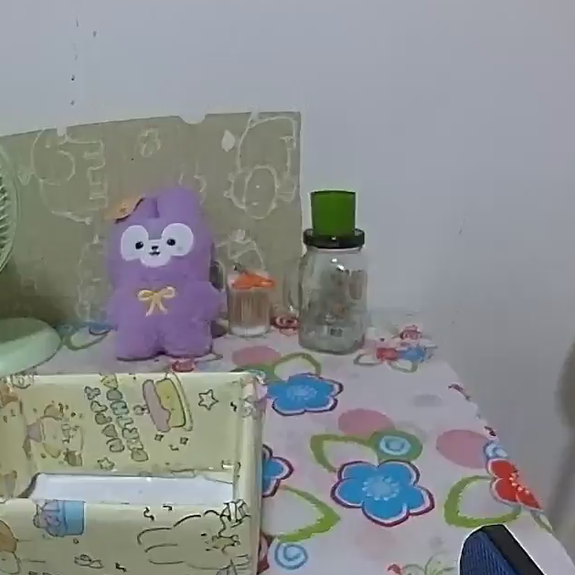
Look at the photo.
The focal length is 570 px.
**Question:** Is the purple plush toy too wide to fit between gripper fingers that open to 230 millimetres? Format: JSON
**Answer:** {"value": false}

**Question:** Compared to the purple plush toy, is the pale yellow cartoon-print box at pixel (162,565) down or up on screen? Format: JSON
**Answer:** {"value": "down"}

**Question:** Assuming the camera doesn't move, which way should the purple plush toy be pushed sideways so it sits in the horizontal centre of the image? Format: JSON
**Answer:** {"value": "right"}

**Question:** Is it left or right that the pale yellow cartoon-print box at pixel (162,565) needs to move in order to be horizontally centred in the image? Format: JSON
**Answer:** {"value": "right"}

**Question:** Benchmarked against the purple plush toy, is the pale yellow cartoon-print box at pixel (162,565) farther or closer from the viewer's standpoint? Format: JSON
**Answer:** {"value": "closer"}

